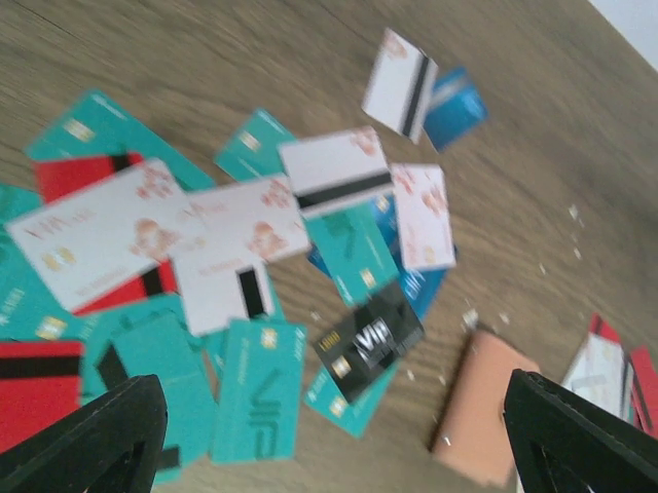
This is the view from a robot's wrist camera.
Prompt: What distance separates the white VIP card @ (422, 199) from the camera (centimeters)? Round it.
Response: 34 cm

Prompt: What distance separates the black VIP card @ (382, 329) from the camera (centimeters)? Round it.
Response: 30 cm

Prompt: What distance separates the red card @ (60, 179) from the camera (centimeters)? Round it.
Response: 22 cm

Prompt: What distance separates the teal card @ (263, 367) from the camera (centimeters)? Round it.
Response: 26 cm

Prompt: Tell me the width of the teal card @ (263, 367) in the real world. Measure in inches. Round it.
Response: 2 in

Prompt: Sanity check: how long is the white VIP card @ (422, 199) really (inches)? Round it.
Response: 3 in

